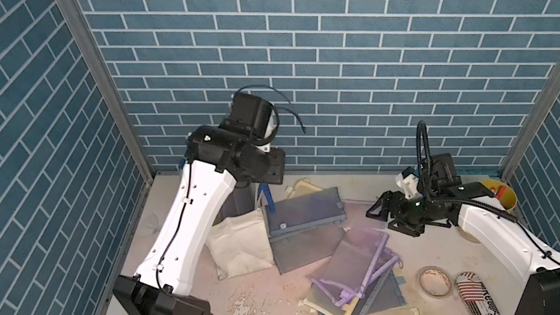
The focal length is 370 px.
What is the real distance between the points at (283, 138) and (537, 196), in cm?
78.3
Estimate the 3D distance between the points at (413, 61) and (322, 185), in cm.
44.2
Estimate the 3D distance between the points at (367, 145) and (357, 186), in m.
0.139
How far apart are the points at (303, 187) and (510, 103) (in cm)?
65.2
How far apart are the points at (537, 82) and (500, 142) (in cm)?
21.4
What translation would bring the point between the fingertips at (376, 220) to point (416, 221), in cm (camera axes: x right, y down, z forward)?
6.7, -0.3, -10.7
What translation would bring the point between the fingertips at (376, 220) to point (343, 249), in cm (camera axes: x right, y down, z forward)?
-7.0, 8.4, 12.8
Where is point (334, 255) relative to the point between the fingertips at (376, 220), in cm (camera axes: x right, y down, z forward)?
-9.7, 9.8, 10.5
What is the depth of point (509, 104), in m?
1.076
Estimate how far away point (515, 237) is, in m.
0.559
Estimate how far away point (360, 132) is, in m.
1.148
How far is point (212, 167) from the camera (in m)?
0.518
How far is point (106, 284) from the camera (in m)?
1.025
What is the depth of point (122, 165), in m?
1.118
